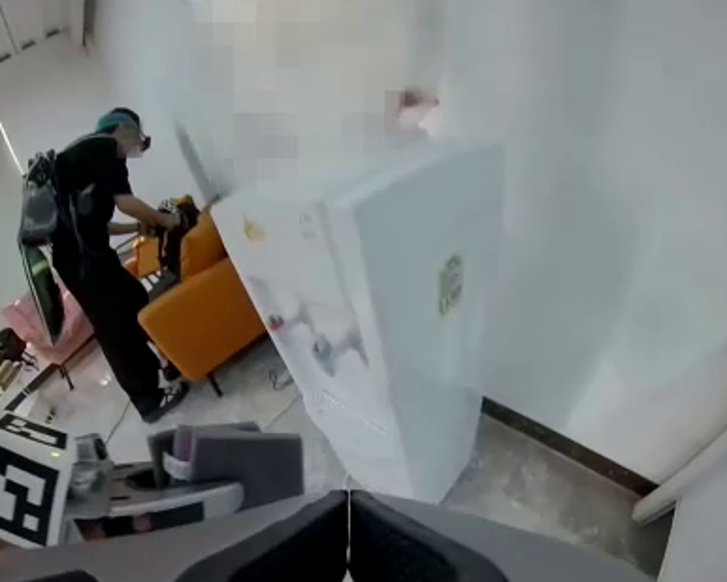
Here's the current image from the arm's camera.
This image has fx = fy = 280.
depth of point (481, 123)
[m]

around 0.485 m

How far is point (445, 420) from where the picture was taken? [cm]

around 44.9 cm

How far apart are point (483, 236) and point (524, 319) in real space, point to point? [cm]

around 36.7 cm

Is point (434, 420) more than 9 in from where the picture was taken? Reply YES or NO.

YES

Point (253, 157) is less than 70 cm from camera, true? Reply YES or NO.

NO

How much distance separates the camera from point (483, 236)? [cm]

around 35.4 cm

